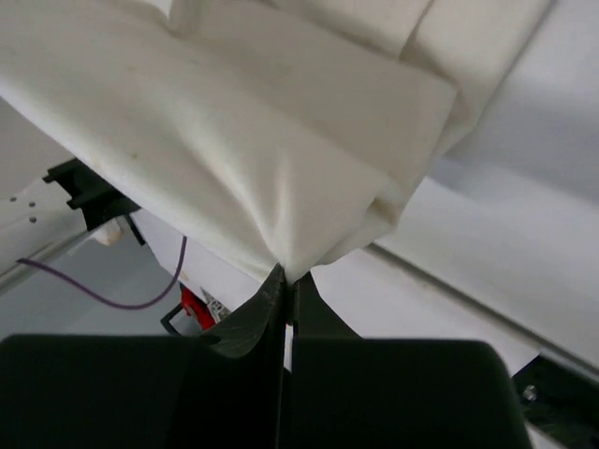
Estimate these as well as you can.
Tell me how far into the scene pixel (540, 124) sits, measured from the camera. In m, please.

That's 0.19 m.

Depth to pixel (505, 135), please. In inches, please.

Close to 8 in.

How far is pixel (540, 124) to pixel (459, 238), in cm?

11 cm or so.

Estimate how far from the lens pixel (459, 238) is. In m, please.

0.28 m.

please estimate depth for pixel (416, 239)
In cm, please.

I'd say 31 cm.

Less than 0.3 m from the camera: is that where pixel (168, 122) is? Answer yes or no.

yes

